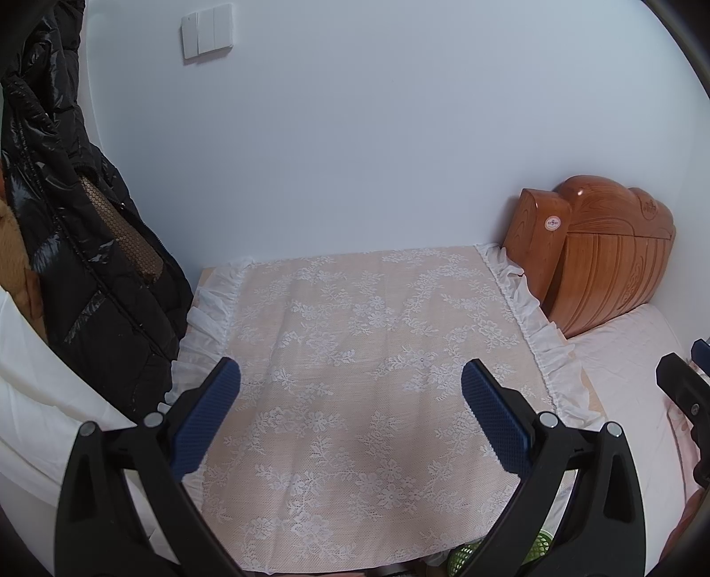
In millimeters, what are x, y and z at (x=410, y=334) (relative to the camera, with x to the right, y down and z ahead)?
(103, 76, 455)

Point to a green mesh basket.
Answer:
(462, 557)

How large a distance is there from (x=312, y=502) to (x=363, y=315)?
1.052 ft

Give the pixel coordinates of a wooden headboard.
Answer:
[608,262]

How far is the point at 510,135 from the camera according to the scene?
43.6 centimetres

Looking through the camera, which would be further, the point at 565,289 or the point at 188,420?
the point at 565,289

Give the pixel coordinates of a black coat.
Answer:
(67,200)

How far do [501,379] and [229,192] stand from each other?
1.931 feet

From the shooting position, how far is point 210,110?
34.4cm

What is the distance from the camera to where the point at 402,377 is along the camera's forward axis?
39.8cm

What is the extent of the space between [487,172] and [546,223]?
0.178 metres

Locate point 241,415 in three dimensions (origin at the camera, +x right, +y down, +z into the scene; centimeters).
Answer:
(-15.8, 18.3, 34.6)

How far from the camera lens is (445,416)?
347 millimetres

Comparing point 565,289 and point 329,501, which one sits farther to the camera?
point 565,289

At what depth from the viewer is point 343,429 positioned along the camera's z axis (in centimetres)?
33.9

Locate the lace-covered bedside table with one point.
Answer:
(368, 355)

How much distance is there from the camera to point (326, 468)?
0.298 m

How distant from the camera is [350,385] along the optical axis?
38.9 centimetres

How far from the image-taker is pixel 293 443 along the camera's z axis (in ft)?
1.057

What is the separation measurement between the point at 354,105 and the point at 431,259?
36.6cm

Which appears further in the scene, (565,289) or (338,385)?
(565,289)
